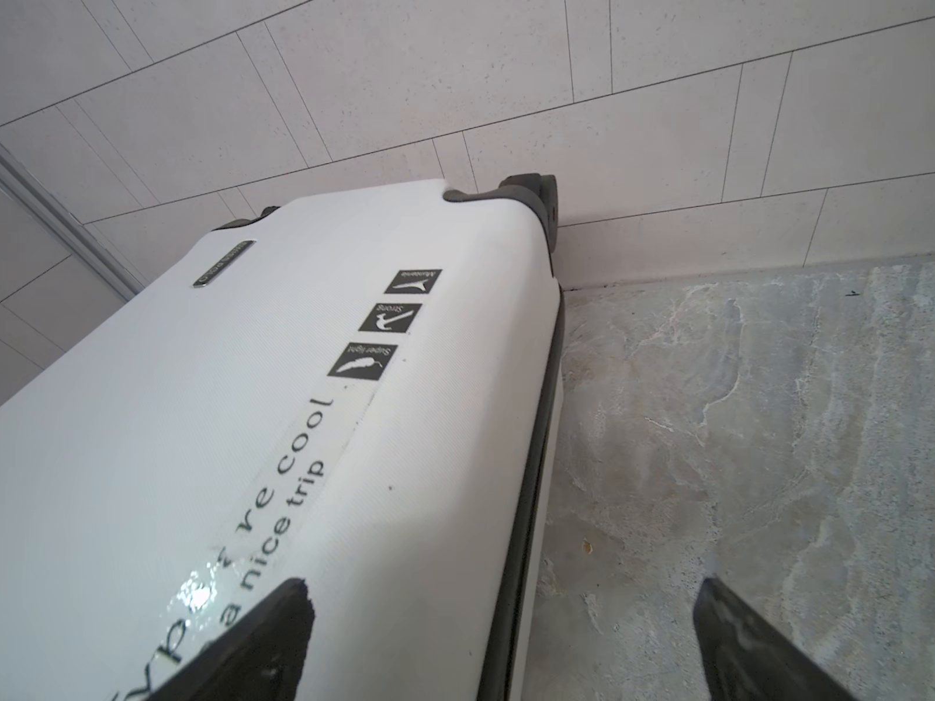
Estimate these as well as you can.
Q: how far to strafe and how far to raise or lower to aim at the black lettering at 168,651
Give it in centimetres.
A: 9.8 cm left; 3.6 cm down.
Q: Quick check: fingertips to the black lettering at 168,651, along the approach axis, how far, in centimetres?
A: 1.1 cm.
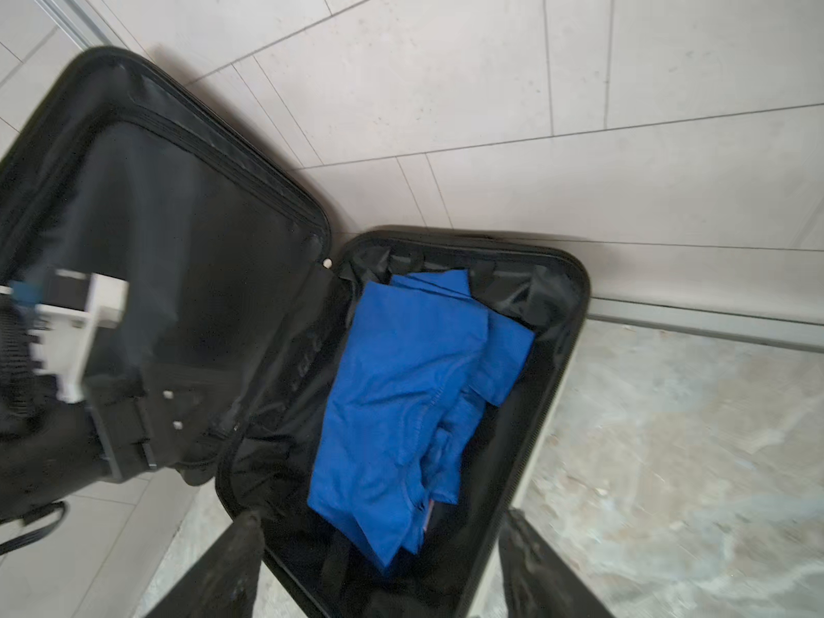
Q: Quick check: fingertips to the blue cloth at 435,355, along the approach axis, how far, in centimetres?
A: 26.8 cm.
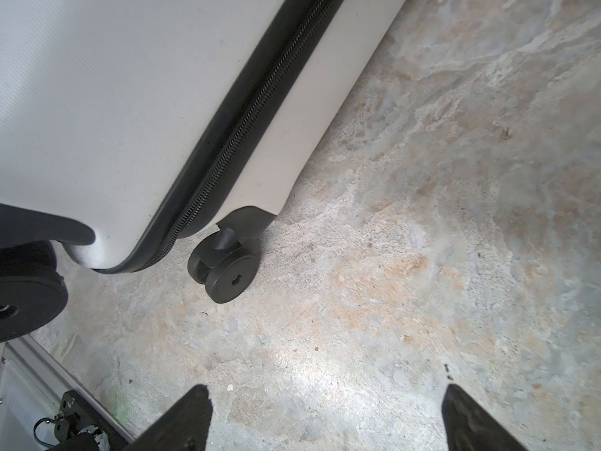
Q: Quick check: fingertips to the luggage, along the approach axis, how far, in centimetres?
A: 8.1 cm.
